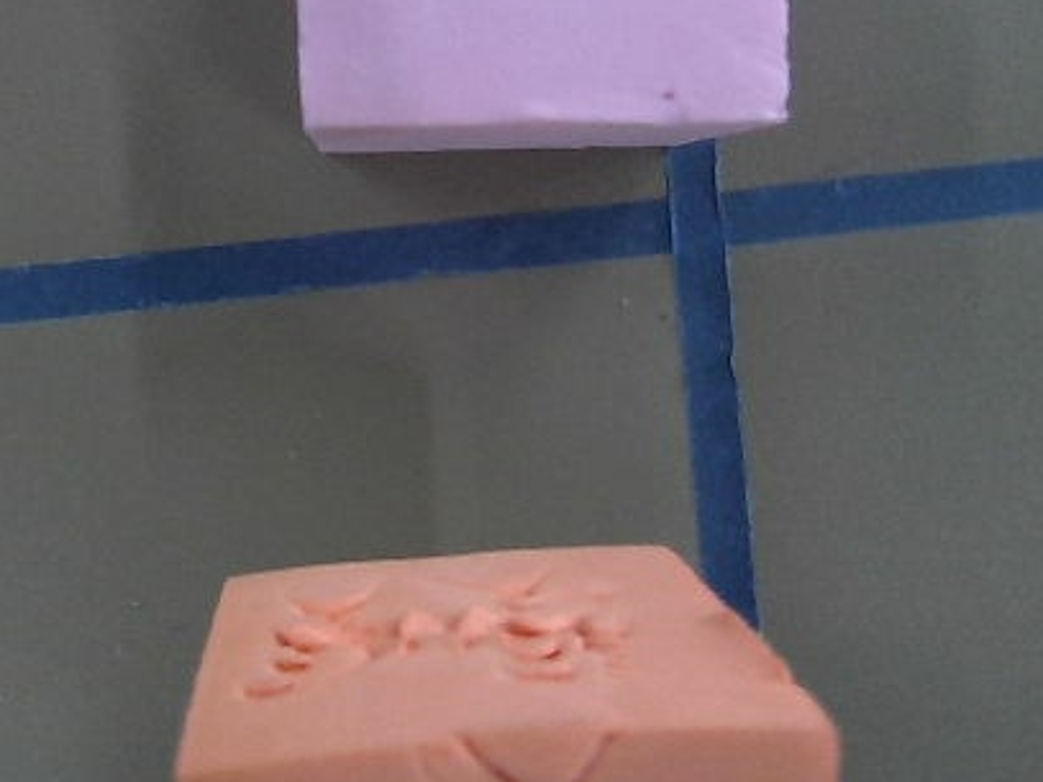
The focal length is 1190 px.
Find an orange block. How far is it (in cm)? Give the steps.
Position in the image: (508, 737)
Opposite edges: (185, 728), (831, 728)
Span in pixels = 831 − 185 = 646 px
True span ≈ 6.2 cm
Distance = focal length × true span / span in pixels = 1190 × 6.2 / 646 = 11.4 cm
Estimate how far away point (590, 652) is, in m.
0.127
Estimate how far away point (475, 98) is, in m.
0.150
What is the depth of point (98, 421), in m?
0.209
